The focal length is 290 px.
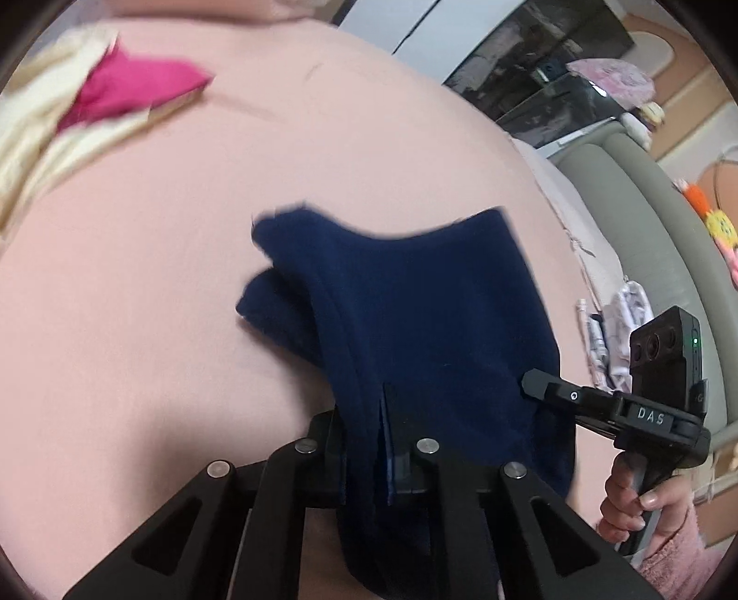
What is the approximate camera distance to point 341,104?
0.36 metres

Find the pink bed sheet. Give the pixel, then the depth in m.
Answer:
(160, 300), 0.130 m

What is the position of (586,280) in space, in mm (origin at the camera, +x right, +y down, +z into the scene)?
(618, -62, 639)

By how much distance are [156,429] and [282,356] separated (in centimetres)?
8.3

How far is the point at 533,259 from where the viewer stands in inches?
17.13

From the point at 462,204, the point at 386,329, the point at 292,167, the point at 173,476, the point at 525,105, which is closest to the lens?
the point at 173,476

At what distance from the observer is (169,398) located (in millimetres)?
112

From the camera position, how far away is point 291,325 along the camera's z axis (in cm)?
14.1

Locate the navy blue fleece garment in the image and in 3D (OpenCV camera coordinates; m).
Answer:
[416,314], at (0.030, 0.009, 0.178)

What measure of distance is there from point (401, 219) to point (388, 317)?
0.14 m

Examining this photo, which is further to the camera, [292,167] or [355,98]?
[355,98]

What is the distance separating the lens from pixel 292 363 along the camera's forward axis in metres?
0.16

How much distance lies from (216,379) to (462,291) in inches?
6.60

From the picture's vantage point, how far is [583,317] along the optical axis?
0.47 m

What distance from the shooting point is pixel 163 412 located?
107 mm

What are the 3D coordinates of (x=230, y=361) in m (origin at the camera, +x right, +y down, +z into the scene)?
(-0.075, 0.033, 0.139)

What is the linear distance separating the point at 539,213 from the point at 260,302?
0.73m

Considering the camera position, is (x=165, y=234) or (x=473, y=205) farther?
(x=473, y=205)

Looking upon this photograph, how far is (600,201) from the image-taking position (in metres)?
1.00
